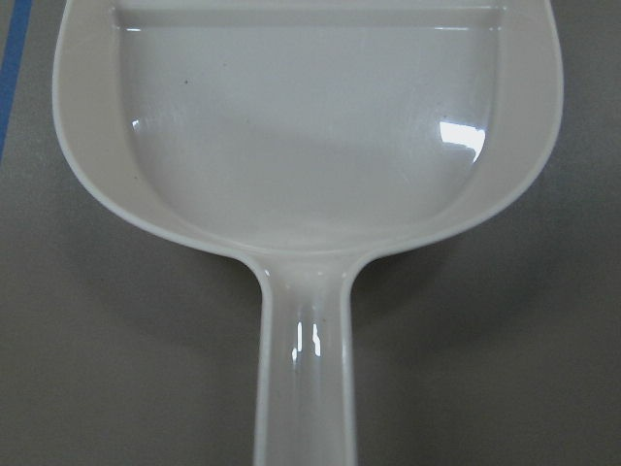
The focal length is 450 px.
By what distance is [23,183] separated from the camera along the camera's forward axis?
0.232m

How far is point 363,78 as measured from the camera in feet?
0.784

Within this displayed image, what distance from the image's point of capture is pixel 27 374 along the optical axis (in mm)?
213

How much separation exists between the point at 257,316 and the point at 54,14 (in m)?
0.204

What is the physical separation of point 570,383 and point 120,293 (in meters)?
0.219

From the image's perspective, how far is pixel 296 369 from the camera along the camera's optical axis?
150mm

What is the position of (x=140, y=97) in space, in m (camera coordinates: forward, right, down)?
(0.237, -0.090, -0.073)

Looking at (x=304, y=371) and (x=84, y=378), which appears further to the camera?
(x=84, y=378)

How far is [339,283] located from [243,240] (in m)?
0.071

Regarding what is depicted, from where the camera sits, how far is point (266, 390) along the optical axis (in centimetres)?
14.8

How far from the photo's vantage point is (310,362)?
152mm

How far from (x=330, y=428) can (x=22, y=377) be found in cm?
15.9

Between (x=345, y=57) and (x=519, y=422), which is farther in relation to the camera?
(x=345, y=57)

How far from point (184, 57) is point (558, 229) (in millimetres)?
213

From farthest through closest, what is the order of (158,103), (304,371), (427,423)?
1. (158,103)
2. (427,423)
3. (304,371)

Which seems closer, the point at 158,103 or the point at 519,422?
the point at 519,422

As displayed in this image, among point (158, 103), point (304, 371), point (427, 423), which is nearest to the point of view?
point (304, 371)

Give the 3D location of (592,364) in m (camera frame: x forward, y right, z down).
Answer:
(0.213, 0.133, 0.061)

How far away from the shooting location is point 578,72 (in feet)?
0.799

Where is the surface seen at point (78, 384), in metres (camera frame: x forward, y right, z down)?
(0.212, -0.110, 0.070)

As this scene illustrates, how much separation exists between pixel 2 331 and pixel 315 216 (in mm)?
162

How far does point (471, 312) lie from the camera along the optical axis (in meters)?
0.218

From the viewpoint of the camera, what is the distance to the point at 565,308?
0.716 ft
